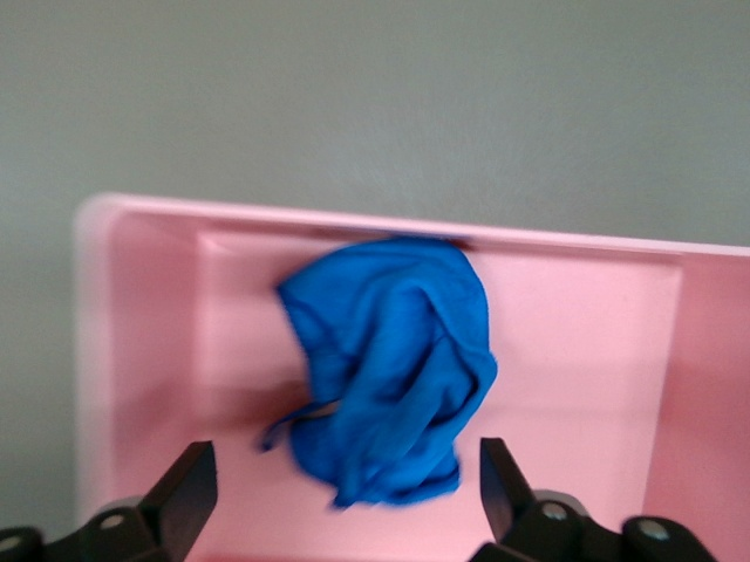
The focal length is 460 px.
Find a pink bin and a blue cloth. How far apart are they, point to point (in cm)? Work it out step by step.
Pink bin: at (618, 401), depth ≈ 29.8 cm
Blue cloth: at (389, 313), depth ≈ 24.5 cm
Gap in the image plane ≈ 16.5 cm
Depth gap = 29.8 − 24.5 = 5.3 cm
Straight-line distance = √(gap in the image plane² + depth gap²) = √(16.5² + 5.3²) = 17.3 cm
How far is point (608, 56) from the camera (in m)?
0.27
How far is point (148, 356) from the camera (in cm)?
21.6
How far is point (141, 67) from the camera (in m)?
0.26
